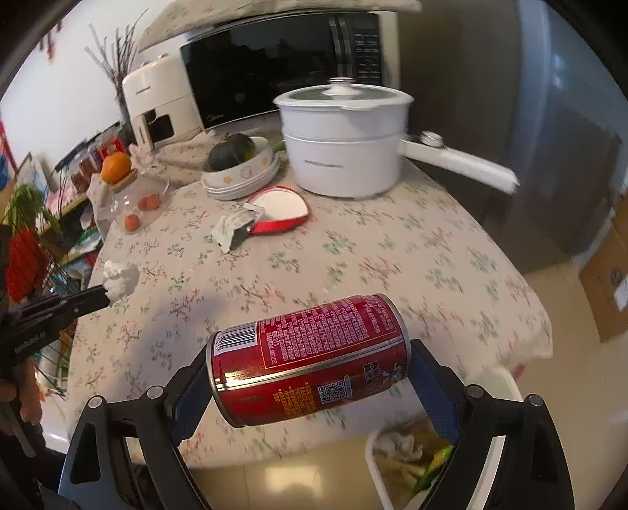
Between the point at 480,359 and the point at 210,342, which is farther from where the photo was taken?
the point at 480,359

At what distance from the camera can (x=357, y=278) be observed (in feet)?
0.997

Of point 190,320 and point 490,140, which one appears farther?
point 490,140

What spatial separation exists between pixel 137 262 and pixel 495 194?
0.753 metres

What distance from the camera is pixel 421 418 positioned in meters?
0.195

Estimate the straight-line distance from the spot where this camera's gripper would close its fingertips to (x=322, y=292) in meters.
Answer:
0.168

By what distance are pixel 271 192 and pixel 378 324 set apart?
37.7 centimetres

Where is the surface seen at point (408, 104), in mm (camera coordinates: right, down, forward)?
(150, -275, 295)

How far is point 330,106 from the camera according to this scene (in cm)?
26.4

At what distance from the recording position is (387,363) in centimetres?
9.0

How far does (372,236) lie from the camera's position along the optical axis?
0.347 meters

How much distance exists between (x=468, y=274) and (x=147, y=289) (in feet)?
1.624

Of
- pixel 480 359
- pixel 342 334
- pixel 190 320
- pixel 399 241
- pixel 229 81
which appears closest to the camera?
pixel 342 334

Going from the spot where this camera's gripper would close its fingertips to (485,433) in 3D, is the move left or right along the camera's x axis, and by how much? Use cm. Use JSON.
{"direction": "right", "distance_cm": 5.0}

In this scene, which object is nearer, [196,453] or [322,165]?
[196,453]

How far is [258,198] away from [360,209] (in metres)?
0.184

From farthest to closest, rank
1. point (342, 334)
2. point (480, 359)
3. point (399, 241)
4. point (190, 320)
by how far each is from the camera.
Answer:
1. point (399, 241)
2. point (190, 320)
3. point (480, 359)
4. point (342, 334)

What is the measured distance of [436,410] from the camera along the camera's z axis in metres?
0.071

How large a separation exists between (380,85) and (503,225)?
1.391 ft

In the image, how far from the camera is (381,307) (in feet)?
0.333

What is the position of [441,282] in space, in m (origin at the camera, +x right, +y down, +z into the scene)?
(0.164, 0.009, 0.284)

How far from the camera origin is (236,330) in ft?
0.327

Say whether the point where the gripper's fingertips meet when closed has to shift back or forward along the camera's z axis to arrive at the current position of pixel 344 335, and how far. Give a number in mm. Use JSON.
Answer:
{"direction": "back", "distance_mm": 37}

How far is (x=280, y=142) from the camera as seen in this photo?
0.452 metres

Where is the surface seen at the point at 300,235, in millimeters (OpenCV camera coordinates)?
(-24, -62, 365)

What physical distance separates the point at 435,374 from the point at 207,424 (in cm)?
23.9

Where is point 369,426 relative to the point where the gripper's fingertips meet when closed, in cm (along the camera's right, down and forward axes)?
(5.1, 10.8, 6.6)
